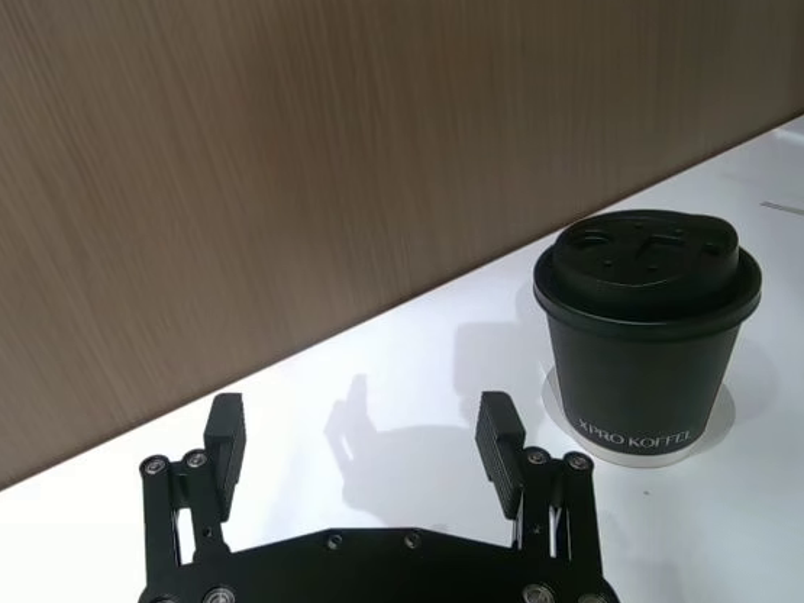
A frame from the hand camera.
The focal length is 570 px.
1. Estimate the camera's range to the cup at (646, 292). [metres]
I'd say 0.214 m.
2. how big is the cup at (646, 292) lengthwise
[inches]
Maybe 4.7 in.
